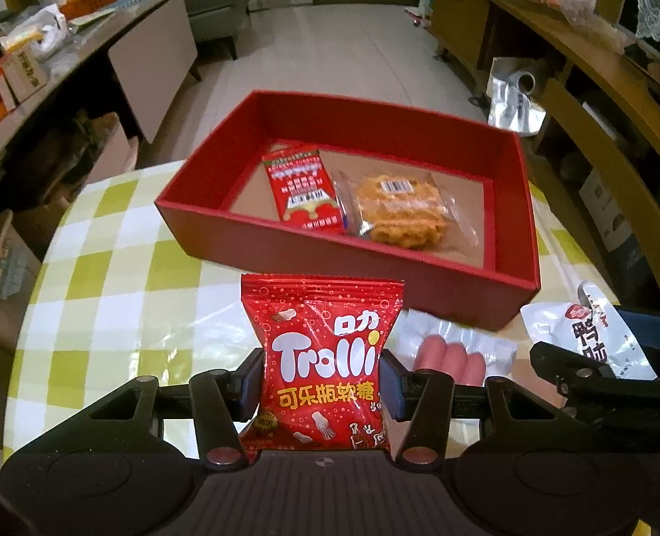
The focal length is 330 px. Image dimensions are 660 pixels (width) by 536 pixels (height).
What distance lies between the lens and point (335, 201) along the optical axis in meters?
0.295

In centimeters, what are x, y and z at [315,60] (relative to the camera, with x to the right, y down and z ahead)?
(-4.9, -78.7, 108.3)

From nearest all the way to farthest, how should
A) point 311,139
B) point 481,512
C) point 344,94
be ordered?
point 481,512, point 311,139, point 344,94

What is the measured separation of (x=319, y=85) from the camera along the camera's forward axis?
0.961 m

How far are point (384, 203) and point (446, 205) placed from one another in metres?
0.056

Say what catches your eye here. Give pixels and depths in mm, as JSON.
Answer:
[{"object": "red Trolli gummy bag", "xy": [325, 362], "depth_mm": 134}, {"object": "red sachet", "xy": [305, 185], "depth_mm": 310}, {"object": "bench", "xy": [102, 255], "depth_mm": 292}, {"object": "red box", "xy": [515, 230], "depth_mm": 235}, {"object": "wrapped crispy cake", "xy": [403, 210], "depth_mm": 266}]

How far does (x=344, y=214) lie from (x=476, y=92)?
0.923 metres

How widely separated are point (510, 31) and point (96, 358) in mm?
1113

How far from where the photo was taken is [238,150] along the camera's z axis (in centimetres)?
32.2

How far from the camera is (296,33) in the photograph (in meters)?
1.294

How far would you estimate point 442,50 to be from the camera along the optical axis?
1.063m

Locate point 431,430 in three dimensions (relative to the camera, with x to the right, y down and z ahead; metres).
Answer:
(0.024, 0.037, 0.068)

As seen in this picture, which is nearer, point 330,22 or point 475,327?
point 475,327

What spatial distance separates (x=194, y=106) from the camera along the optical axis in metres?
0.931

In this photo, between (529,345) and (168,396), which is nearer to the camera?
(168,396)

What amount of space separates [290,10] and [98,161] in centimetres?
179.3

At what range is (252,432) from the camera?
119mm

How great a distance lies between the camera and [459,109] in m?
0.882
